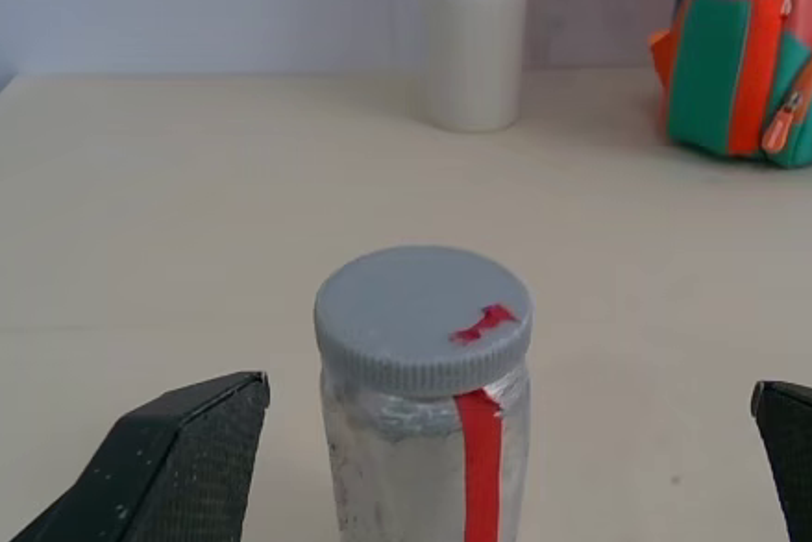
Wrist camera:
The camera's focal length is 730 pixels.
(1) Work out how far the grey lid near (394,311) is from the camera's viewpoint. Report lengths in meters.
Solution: 0.148
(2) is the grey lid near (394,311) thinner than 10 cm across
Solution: yes
